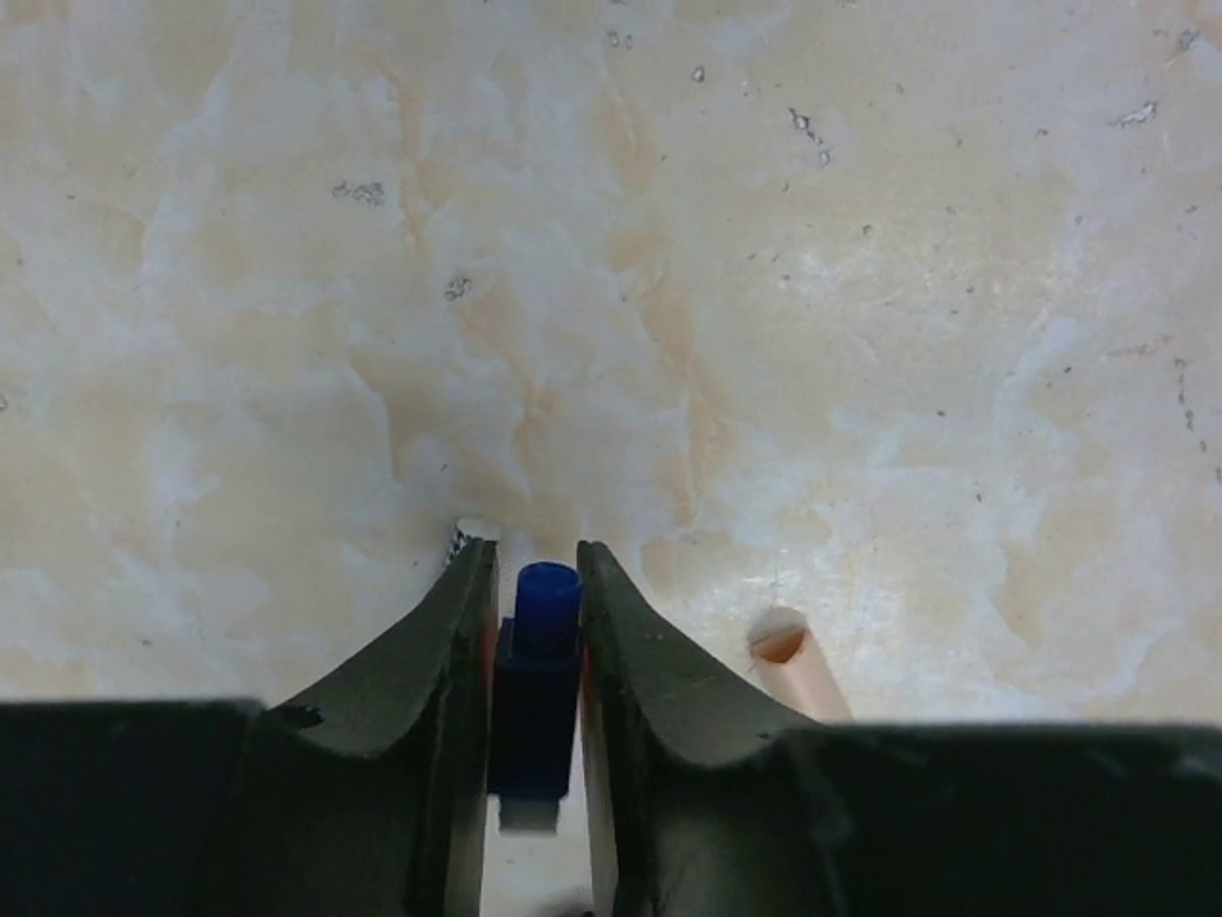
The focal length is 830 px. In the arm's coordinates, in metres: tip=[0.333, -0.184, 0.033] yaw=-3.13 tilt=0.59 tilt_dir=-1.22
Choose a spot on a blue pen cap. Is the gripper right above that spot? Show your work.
Blue pen cap: pixel (543, 660)
Going straight down, the gripper lands at: (560, 519)
Offset right in the picture ≈ 0.009 m (measured in the arm's xy plane; from this camera angle, the point appears left of the landing spot)
Offset up in the picture ≈ 0.003 m
Picture right, in the arm's axes = (cos(yaw), sin(yaw)) = (cos(-3.13), sin(-3.13)) = (-1.000, -0.012)
Picture up, in the arm's axes = (-sin(yaw), cos(yaw)) = (0.012, -1.000)
Move = offset right × picture right + offset up × picture up = 0.009 × (-1.000, -0.012) + 0.003 × (0.012, -1.000) = (-0.009, -0.003) m
Goal = tip + move = (0.333, -0.184) + (-0.009, -0.003) = (0.324, -0.187) m
Length of the move = √((-0.009)² + (-0.003)²) = 0.009 m
Lined up (within 0.02 m)? 0.009 < 0.02, so yes
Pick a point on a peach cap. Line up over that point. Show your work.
Peach cap: pixel (793, 660)
Going straight down, the gripper lands at: (560, 519)
Offset right in the picture ≈ 0.048 m
Offset up in the picture ≈ -0.023 m
Picture right, in the arm's axes = (cos(yaw), sin(yaw)) = (cos(-3.13), sin(-3.13)) = (-1.000, -0.012)
Picture up, in the arm's axes = (-sin(yaw), cos(yaw)) = (0.012, -1.000)
Move = offset right × picture right + offset up × picture up = 0.048 × (-1.000, -0.012) + (-0.023) × (0.012, -1.000) = (-0.048, 0.022) m
Goal = tip + move = (0.333, -0.184) + (-0.048, 0.022) = (0.285, -0.162) m
Length of the move = √((-0.048)² + 0.022²) = 0.053 m
Lined up before the move (within 0.02 m)? 0.053 ≥ 0.02, so no
